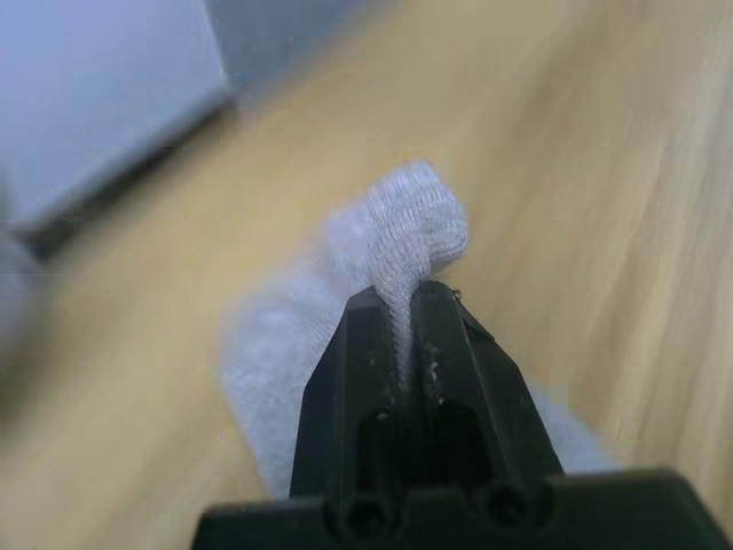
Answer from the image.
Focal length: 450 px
* **pixel column 551, row 377 depth (mm):** 138
* **viewer distance to pixel column 481, row 119 (mm):** 196
* **camera range gap pixel column 531, row 61 over pixel column 605, row 331 (mm):** 71
* **distance camera to pixel column 467, row 107 (mm):** 200
